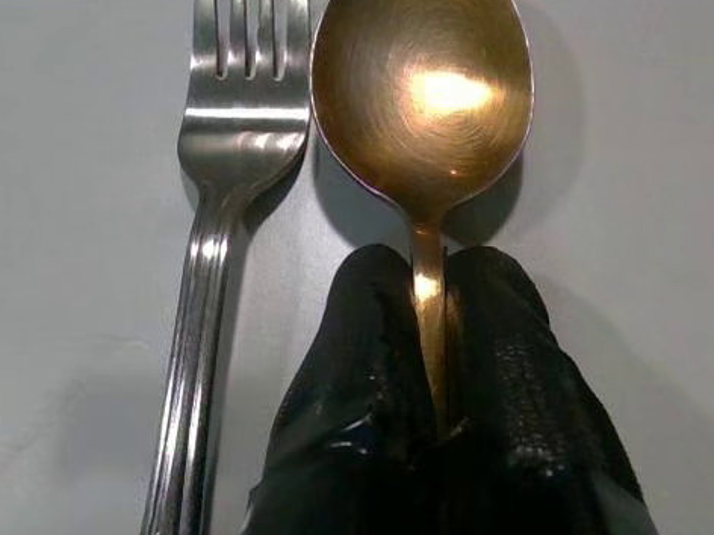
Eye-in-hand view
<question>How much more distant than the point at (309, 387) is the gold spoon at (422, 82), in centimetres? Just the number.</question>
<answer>3.8</answer>
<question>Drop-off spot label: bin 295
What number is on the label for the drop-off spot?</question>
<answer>The drop-off spot is labelled bin 295.</answer>
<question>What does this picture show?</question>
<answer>It shows a gold-coloured spoon with its handle between two black gripper fingers, beside a silver fork on a light grey surface.</answer>
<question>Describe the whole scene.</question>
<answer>A silver fork and a gold-coloured spoon lie side by side on a plain pale grey surface. Two black gripper fingers reach in from the bottom of the photo, one on each side of the spoon's handle. Bright light reflects off the metal, and soft shadows fall on the surface.</answer>
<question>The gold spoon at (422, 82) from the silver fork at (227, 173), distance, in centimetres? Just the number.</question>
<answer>3.9</answer>
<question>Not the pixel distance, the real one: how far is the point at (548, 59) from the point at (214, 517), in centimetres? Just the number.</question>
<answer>10.8</answer>
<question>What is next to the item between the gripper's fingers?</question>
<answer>A silver fork is next to it, on the left.</answer>
